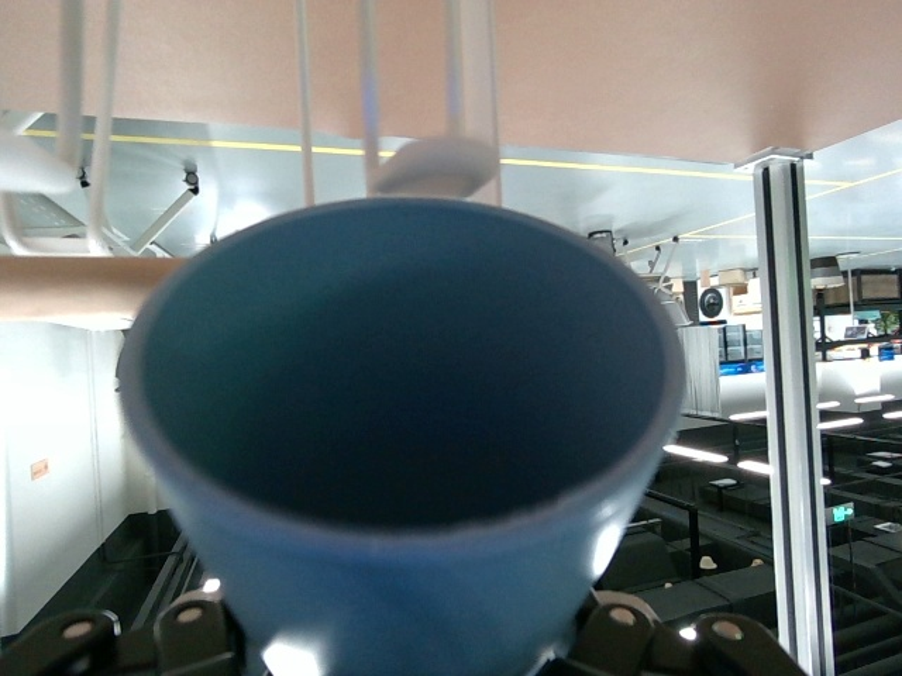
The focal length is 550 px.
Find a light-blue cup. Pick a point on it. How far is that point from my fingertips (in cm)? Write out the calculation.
Where the fingertips would meet: at (421, 550), depth ~ 16.4 cm
Light-blue cup: at (402, 466), depth ~ 16.8 cm
Forward = object depth - fingertip depth = 16.8 - 16.4 = 0.4 cm
Right of the fingertips ~ -0.6 cm
Down from the fingertips ~ -2.4 cm
Distance = sqrt(forward**2 + right**2 + down**2) = sqrt(0.4**2 + (-0.6)**2 + (-2.4)**2) = 2.5 cm
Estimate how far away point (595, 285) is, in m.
0.12
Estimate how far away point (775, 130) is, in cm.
52.9
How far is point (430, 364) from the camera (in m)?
0.15
